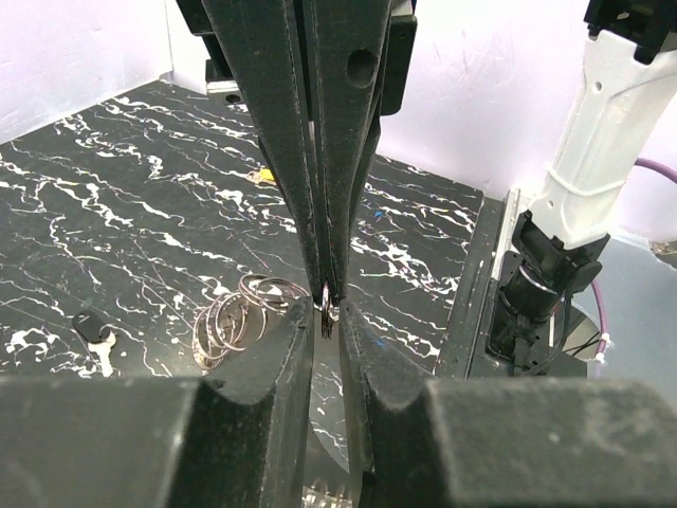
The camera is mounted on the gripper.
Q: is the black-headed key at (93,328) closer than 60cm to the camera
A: yes
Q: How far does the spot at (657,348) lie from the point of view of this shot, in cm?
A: 52.3
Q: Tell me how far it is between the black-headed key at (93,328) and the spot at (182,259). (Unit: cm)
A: 12.9
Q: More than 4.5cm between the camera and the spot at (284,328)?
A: yes
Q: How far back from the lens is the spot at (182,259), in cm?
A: 51.0
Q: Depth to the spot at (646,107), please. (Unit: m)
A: 0.311
